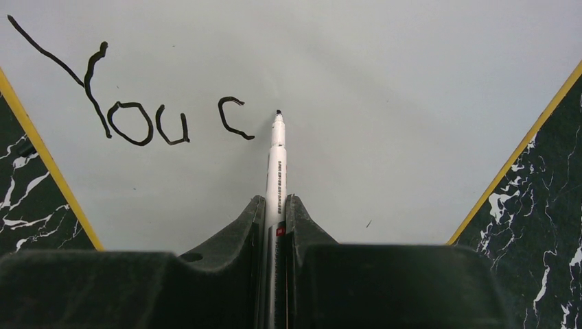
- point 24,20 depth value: 0.14 metres.
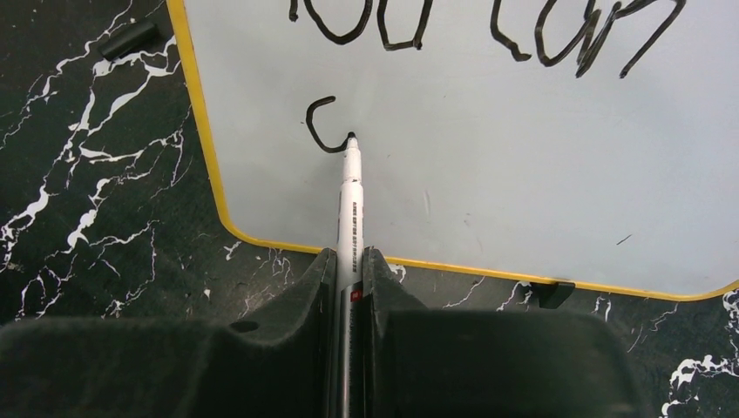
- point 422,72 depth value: 0.16 metres.
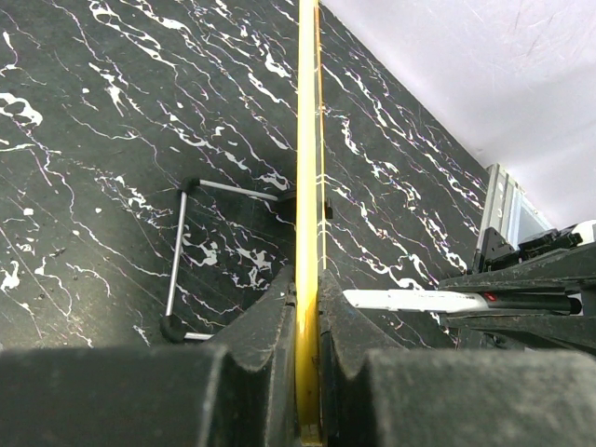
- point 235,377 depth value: 0.04 metres.
